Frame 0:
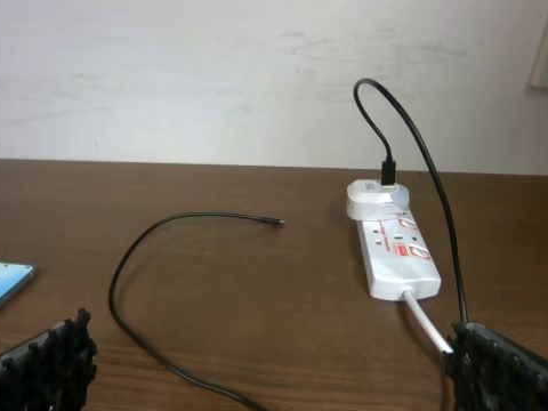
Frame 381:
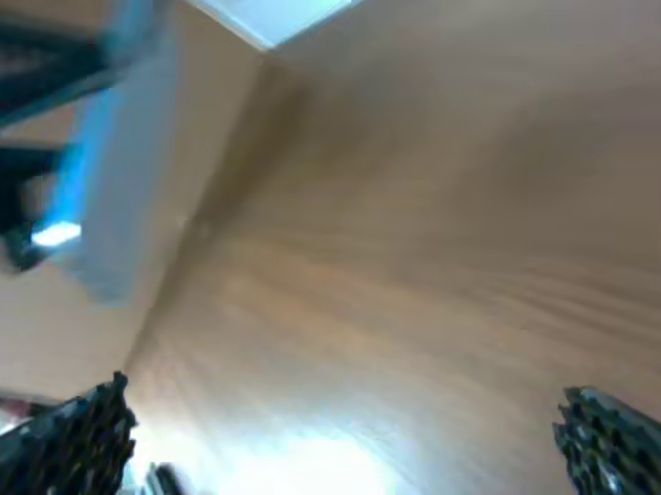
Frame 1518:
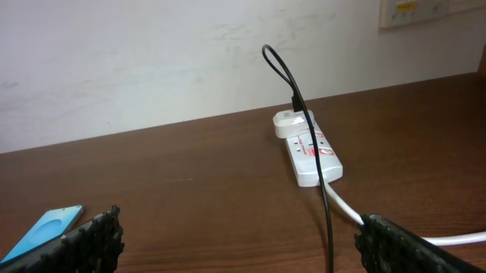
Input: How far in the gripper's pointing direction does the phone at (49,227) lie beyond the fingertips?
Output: 202 millimetres
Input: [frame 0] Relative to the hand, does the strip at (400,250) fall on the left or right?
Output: Right
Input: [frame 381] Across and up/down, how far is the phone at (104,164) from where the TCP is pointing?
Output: Left: 94 millimetres / up: 29 millimetres
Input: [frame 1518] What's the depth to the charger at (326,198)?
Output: 311 millimetres
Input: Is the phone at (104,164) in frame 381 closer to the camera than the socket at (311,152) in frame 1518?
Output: Yep
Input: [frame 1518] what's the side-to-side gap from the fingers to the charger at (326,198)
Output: Right: 107 millimetres
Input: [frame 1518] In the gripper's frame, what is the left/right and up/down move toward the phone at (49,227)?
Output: Left: 288 millimetres / down: 205 millimetres
